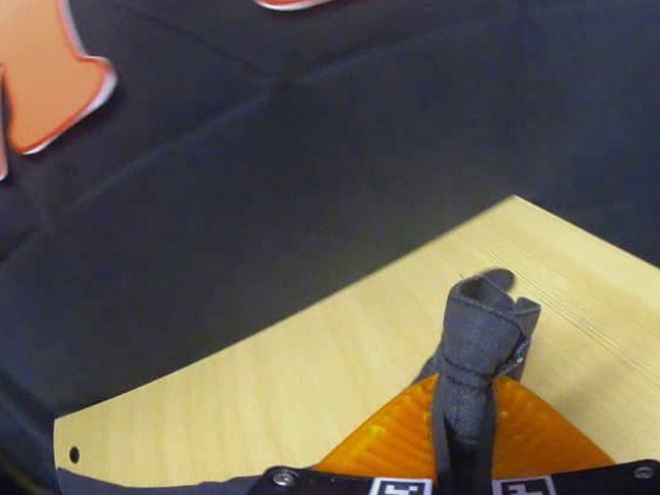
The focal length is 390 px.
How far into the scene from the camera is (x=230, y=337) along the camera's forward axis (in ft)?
1.452

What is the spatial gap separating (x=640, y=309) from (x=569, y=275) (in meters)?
0.081

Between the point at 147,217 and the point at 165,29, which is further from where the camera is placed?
the point at 147,217

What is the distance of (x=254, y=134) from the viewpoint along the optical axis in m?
0.317

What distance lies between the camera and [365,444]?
97 millimetres

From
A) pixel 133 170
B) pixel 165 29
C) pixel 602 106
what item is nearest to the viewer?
pixel 165 29

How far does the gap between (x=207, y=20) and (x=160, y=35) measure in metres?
0.041

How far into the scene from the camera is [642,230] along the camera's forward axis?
18.18 inches

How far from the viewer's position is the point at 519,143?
0.388 m

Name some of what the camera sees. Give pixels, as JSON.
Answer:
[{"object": "jeans", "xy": [483, 335]}]

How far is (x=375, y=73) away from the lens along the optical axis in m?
0.306

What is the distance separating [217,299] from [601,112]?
1.776ft

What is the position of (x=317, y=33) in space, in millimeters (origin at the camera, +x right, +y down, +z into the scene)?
(-24, -197, 273)

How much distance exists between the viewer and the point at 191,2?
232mm

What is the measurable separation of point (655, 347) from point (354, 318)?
11.16 inches

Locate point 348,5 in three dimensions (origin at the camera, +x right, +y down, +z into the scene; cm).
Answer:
(-0.2, -22.6, 26.1)

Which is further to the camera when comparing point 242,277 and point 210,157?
point 242,277

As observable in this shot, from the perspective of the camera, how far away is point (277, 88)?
0.971ft
